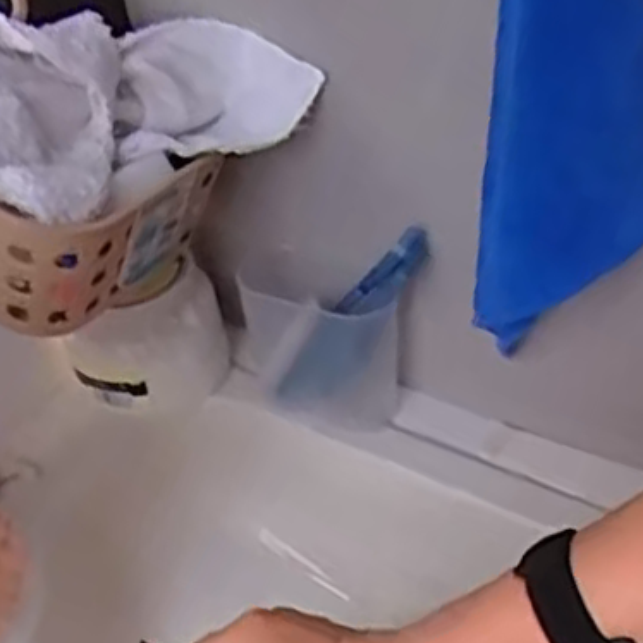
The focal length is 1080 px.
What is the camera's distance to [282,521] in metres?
0.85

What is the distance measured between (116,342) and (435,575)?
0.29 metres

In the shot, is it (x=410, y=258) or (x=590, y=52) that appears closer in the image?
(x=590, y=52)

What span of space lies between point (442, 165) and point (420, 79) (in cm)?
6.9

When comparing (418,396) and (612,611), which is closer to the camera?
(612,611)

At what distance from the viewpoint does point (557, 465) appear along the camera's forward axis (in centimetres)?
74.9

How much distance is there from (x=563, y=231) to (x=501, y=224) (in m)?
0.04

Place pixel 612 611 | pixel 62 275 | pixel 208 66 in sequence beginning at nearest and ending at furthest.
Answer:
pixel 612 611, pixel 62 275, pixel 208 66

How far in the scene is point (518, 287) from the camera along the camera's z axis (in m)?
0.62

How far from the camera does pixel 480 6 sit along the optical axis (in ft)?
1.87

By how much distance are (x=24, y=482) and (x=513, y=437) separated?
0.35 meters

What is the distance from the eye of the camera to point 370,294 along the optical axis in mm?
732

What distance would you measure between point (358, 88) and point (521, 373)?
0.23m

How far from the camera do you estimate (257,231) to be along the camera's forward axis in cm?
79.0

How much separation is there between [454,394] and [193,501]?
226mm

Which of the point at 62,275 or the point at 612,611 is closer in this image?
the point at 612,611

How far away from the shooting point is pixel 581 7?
0.51m

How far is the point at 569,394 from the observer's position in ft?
2.47

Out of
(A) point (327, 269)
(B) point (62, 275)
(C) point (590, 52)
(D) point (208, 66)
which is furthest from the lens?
(A) point (327, 269)

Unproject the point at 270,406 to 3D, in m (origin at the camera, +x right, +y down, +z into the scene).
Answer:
(-0.037, 0.064, 0.813)

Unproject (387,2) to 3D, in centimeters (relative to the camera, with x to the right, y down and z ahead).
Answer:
(3.7, -17.6, 60.5)

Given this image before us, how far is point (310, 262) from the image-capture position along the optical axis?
2.607 feet

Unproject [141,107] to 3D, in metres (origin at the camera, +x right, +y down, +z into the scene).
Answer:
(-0.111, -0.133, 0.695)
